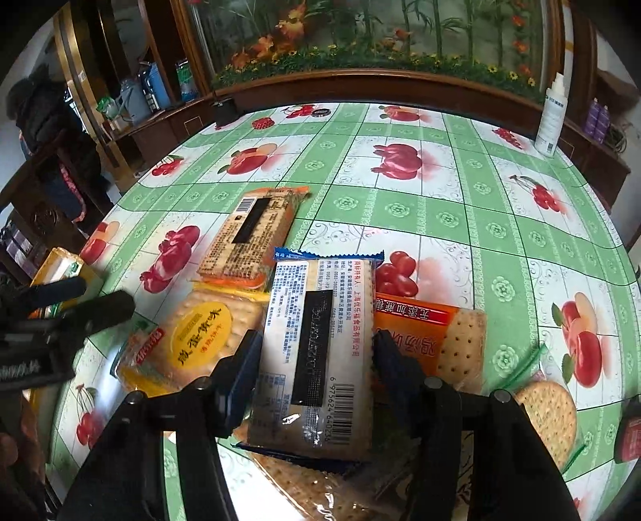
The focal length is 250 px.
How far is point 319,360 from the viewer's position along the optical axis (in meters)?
0.11

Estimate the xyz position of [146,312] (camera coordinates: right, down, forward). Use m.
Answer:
(-0.158, 0.038, 0.185)

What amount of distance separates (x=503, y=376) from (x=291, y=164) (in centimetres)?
30.4

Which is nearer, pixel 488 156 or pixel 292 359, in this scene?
pixel 292 359

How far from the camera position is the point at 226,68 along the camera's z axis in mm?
906

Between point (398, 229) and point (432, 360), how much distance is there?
0.12m

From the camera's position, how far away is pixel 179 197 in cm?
29.1

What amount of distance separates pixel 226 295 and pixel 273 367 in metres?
0.07

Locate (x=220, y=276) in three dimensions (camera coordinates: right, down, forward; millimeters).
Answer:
(-68, 4, 165)

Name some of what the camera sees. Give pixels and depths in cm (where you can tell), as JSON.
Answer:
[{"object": "tan barcode pack", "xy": [252, 233], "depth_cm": 18.7}, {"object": "white spray bottle", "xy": [553, 116]}, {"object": "yellow round-label pack", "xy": [196, 341], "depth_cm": 12.8}, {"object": "orange pack", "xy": [421, 333], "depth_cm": 12.2}, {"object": "round cracker pack", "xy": [549, 405]}, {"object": "white blue-edged pack", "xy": [317, 353], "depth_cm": 10.8}]

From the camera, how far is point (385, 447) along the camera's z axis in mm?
95

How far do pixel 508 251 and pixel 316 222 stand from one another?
0.579 ft

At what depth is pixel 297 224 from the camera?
8.60 inches

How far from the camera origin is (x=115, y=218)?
298mm

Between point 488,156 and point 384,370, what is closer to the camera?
point 384,370

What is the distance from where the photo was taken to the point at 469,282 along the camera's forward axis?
160mm

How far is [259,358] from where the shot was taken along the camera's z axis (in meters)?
0.11

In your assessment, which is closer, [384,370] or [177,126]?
[384,370]
